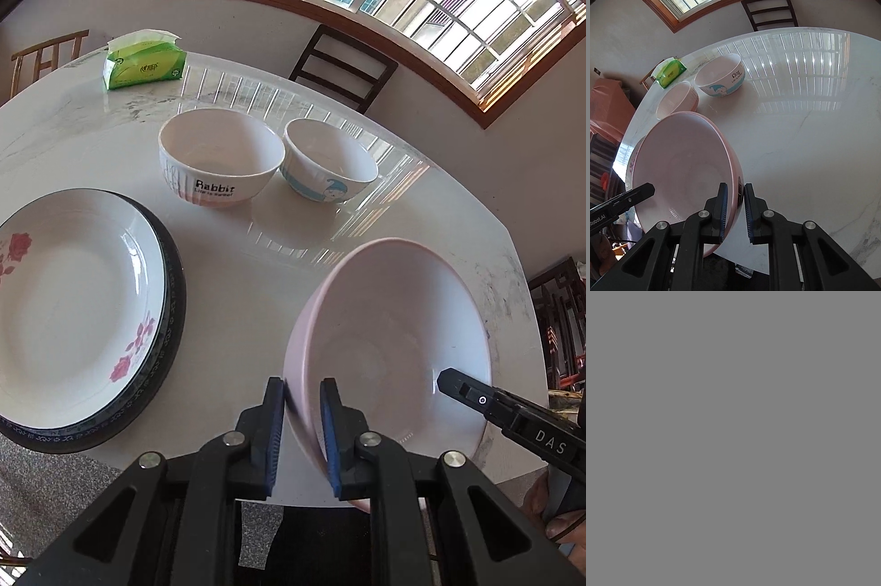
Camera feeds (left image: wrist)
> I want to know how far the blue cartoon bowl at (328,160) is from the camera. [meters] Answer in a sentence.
I'd say 0.322 meters.
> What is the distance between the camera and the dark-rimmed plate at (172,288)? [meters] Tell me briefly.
0.164 meters.
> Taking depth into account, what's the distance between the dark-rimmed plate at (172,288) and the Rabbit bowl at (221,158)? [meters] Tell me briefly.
Roughly 0.172 meters in a straight line.
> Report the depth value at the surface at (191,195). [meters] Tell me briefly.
Close to 0.208 meters.
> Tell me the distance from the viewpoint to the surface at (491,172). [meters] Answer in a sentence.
That's 1.060 meters.
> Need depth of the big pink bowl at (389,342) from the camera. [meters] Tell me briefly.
Roughly 0.184 meters.
